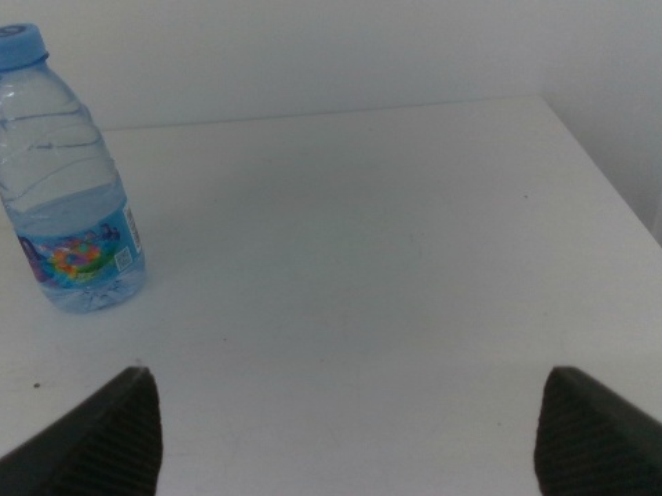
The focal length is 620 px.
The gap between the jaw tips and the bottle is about 26.7 centimeters.
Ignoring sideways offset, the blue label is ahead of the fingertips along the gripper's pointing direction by 22.9 centimeters.
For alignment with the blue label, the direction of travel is left.
